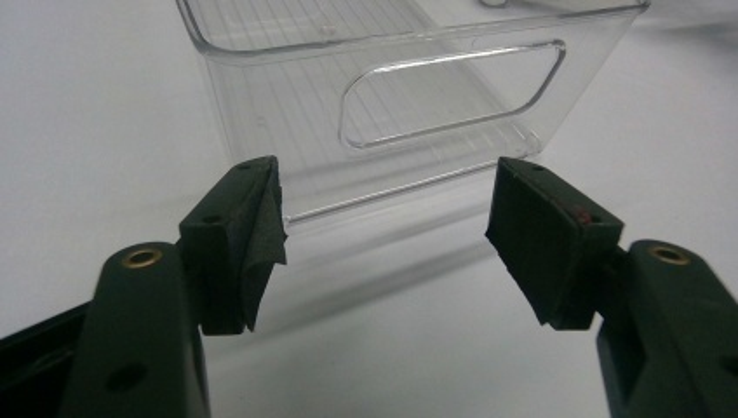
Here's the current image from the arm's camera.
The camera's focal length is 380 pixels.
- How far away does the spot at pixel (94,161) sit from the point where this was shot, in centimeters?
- 16.1 centimeters
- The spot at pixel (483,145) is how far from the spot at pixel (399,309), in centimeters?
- 10.1 centimeters
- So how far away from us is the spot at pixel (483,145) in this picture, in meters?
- 0.196 meters
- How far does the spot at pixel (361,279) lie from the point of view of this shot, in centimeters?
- 14.6 centimeters
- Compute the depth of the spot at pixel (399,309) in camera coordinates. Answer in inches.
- 5.6 inches
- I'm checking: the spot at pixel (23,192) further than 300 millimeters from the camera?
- No
